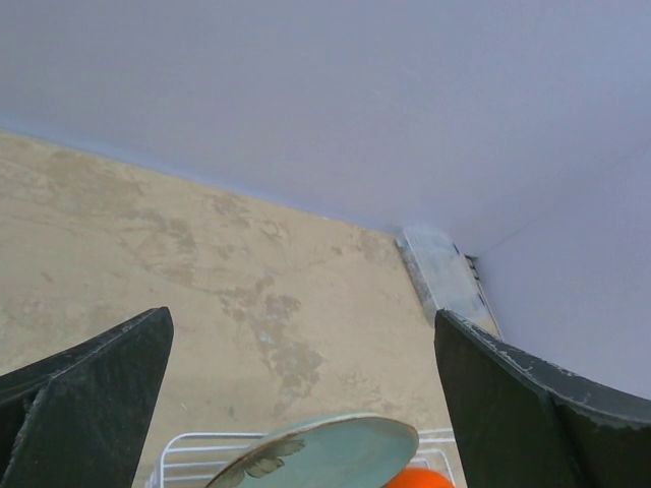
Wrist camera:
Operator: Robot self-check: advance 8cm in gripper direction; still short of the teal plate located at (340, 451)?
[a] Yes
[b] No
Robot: b
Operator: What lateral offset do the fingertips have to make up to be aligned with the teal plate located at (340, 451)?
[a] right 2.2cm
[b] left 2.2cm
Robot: a
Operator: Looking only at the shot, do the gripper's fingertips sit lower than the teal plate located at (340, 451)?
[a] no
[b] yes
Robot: a
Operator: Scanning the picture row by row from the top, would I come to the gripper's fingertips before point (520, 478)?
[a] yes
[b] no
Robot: a
